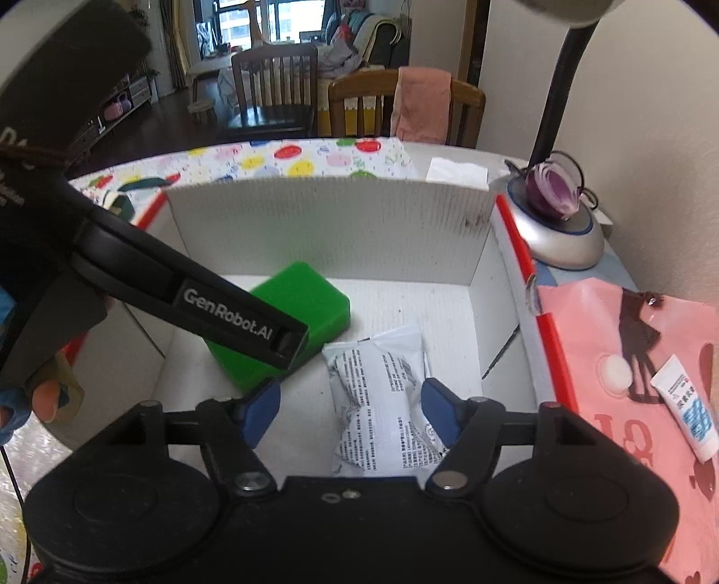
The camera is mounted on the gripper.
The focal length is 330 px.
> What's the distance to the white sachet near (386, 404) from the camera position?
Approx. 19.1 centimetres.
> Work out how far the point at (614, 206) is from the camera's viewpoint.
Approx. 39.2 centimetres.
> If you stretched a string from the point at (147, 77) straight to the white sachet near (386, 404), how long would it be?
Approx. 483.0 centimetres.
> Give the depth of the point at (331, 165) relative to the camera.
Approx. 45.3 centimetres.
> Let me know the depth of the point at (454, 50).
Approx. 142.7 centimetres.
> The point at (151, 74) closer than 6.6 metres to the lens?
Yep.
